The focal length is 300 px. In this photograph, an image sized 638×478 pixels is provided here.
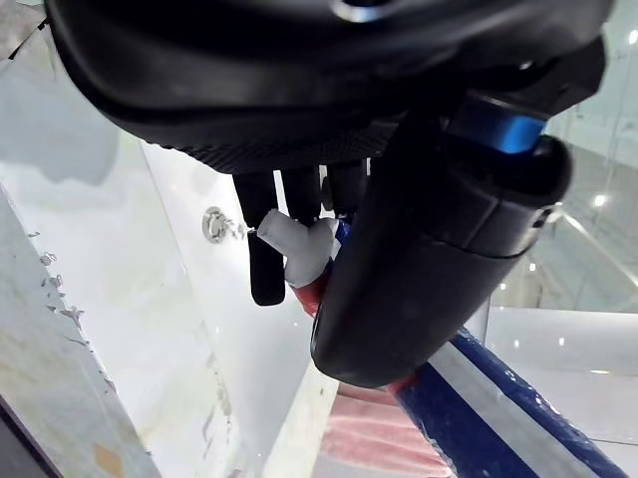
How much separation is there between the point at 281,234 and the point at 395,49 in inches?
3.14

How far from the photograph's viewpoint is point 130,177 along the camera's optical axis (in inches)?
8.30

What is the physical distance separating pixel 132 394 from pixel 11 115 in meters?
0.180

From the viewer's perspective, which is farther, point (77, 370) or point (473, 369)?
point (77, 370)

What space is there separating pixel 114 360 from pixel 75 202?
0.333ft

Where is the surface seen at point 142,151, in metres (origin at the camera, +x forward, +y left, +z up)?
(0.221, 0.141, 0.072)

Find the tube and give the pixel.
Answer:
[508, 399]

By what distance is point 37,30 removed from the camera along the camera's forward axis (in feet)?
0.489

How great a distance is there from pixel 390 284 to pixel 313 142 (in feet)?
0.119

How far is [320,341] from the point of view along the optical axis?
0.274ft

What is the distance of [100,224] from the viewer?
0.616 feet

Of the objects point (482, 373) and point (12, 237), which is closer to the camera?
point (482, 373)

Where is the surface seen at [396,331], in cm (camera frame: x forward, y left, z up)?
(6.7, -1.3, -1.8)

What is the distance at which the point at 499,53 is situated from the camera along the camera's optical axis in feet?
0.138

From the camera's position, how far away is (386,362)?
0.075 m

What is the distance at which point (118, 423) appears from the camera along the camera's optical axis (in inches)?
8.33

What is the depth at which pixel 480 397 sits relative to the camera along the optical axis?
91 millimetres

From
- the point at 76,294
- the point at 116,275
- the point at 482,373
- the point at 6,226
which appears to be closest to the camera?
the point at 482,373
